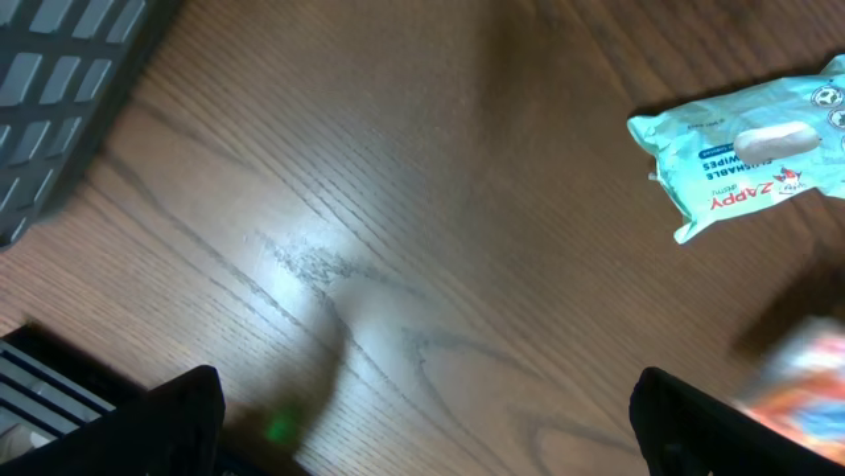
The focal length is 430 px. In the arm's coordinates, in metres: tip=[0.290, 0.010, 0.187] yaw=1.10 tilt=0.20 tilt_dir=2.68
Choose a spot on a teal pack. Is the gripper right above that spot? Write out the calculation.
Teal pack: at (720, 189)
Spot straight below the gripper: (426, 214)
Gap right in the image ~ 0.168 m
Gap up in the image ~ 0.026 m
Image right, in the arm's axes = (cos(yaw), sin(yaw)) = (cos(1.10), sin(1.10)) = (0.454, 0.891)
Image up, in the arm's axes = (-sin(yaw), cos(yaw)) = (-0.891, 0.454)
Move = gap right * image right + gap up * image up = 0.168 * (0.454, 0.891) + 0.026 * (-0.891, 0.454) = (0.053, 0.161) m
New position = tip + move = (0.290, 0.010) + (0.053, 0.161) = (0.343, 0.171) m
Distance to move = sqrt(0.053**2 + 0.161**2) = 0.169 m
Lined up (within 0.02 m)? 0.169 >= 0.02, so no
